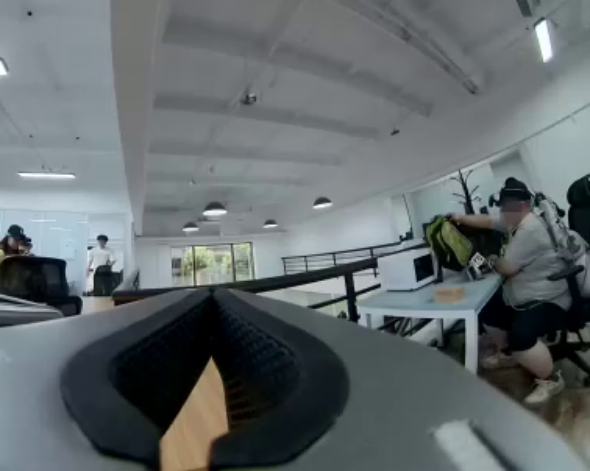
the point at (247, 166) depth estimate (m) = 5.53
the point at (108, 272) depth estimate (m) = 2.72
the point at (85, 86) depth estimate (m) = 1.94
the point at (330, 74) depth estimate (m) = 3.01
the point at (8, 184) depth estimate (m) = 2.57
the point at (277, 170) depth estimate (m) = 6.13
